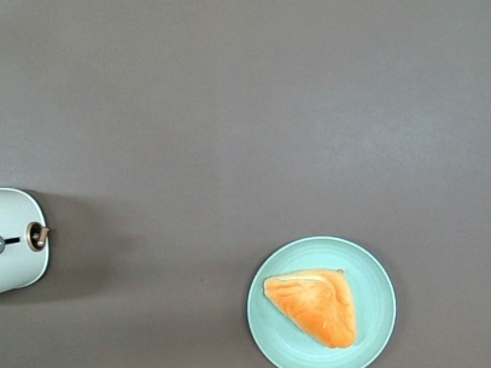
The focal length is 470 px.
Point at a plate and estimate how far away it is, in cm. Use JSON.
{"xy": [287, 346], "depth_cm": 64.7}
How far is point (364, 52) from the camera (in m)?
0.615
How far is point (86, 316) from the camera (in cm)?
65.8
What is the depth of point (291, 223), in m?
0.640
